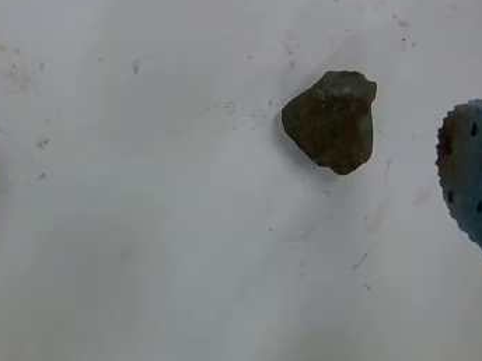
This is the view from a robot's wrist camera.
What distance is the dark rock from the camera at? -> 14.3 cm
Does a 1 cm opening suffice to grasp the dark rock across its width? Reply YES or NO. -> NO
